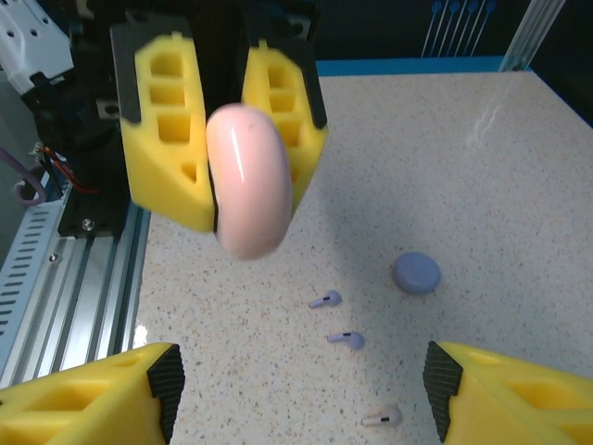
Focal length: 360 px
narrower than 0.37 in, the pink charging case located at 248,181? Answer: No
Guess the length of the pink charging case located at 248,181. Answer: 1.9 in
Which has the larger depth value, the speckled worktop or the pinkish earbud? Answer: The speckled worktop
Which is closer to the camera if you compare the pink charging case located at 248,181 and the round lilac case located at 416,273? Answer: The pink charging case
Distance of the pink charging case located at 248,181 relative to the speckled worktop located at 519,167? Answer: 22.0 in
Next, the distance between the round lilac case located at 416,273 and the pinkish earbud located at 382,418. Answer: 5.9 in
